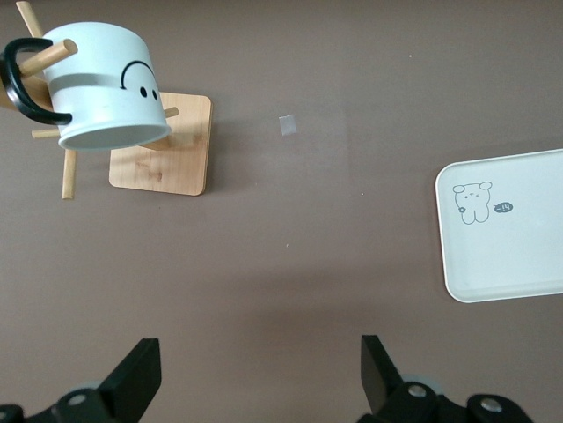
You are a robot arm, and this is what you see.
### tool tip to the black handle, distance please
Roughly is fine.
The black handle sits 0.24 metres from the gripper's fingertips.

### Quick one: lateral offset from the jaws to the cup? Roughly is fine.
Seen from the wrist camera, the cup is offset from the fingertips by 0.13 metres to the left.

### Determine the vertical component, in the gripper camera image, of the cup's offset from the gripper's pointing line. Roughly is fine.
Looking through the wrist camera, the vertical separation between the gripper's forward line and the cup is 0.15 metres up.

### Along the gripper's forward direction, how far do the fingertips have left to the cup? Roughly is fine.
Moving straight along its axis, the tool tip reaches the level of the cup after 0.10 metres.

